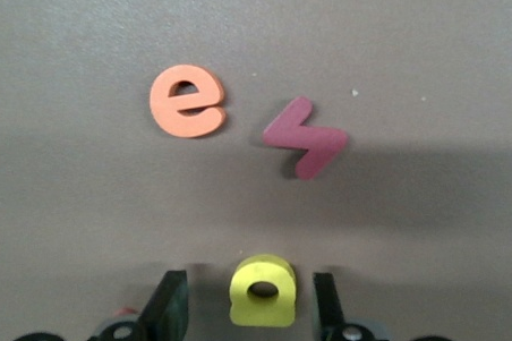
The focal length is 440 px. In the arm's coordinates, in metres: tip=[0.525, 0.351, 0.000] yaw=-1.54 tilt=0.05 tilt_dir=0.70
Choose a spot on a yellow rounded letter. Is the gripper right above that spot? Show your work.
Yellow rounded letter: at (262, 291)
Spot straight below the gripper: (251, 297)
Gap right in the picture ≈ 0.004 m
Gap up in the picture ≈ 0.000 m
Picture right, in the arm's axes = (cos(yaw), sin(yaw)) = (cos(-1.54), sin(-1.54)) = (0.031, -1.000)
Picture up, in the arm's axes = (-sin(yaw), cos(yaw)) = (1.000, 0.031)
Move = gap right × picture right + gap up × picture up = 0.004 × (0.031, -1.000) + 0.000 × (1.000, 0.031) = (0.000, -0.004) m
New position = tip + move = (0.525, 0.351) + (0.000, -0.004) = (0.525, 0.347) m
Distance to move = √(0.000² + (-0.004)²) = 0.004 m
Lined up (within 0.02 m)? 0.004 < 0.02, so yes
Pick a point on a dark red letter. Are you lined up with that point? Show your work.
Dark red letter: at (305, 137)
Spot straight below the gripper: (251, 297)
Gap right in the picture ≈ 0.021 m
Gap up in the picture ≈ 0.060 m
Picture right, in the arm's axes = (cos(yaw), sin(yaw)) = (cos(-1.54), sin(-1.54)) = (0.031, -1.000)
Picture up, in the arm's axes = (-sin(yaw), cos(yaw)) = (1.000, 0.031)
Move = gap right × picture right + gap up × picture up = 0.021 × (0.031, -1.000) + 0.060 × (1.000, 0.031) = (0.061, -0.019) m
New position = tip + move = (0.525, 0.351) + (0.061, -0.019) = (0.586, 0.332) m
Distance to move = √(0.061² + (-0.019)²) = 0.064 m
Lined up (within 0.02 m)? 0.064 ≥ 0.02, so no
